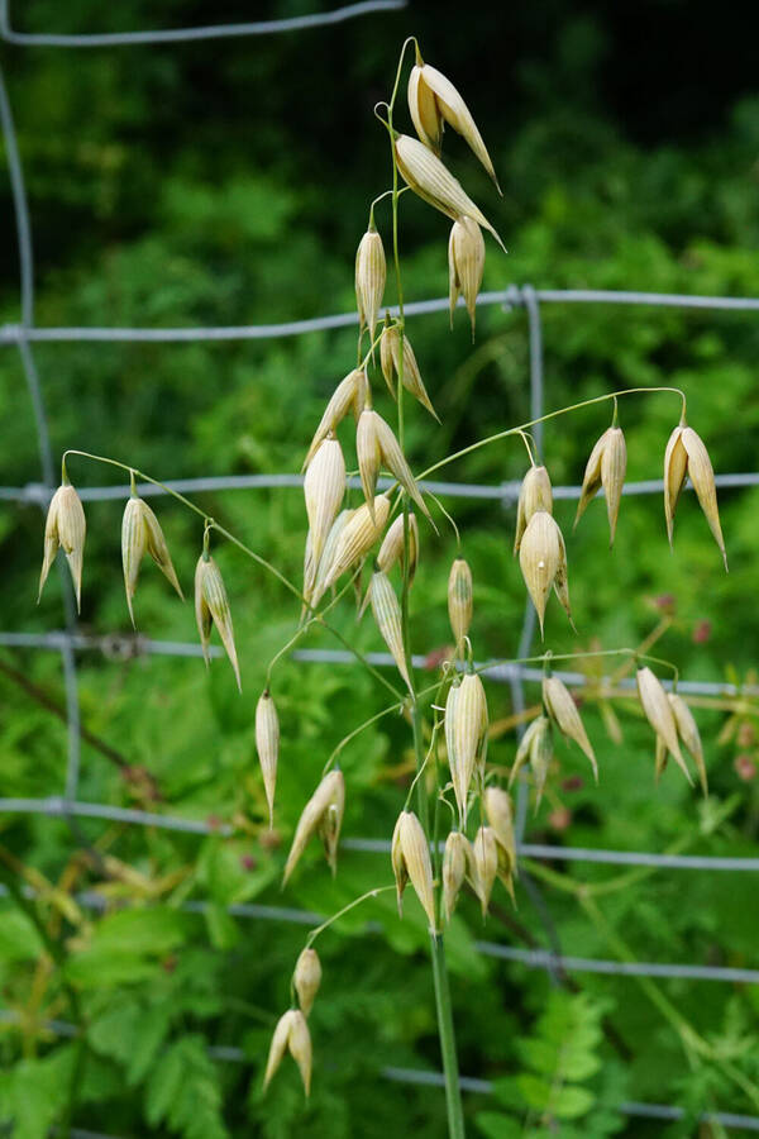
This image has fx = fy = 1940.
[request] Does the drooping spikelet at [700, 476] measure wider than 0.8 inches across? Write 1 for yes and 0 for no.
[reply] 0
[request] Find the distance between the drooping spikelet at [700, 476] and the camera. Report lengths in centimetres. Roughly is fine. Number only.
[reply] 32
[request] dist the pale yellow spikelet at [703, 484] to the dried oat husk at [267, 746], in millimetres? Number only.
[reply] 89
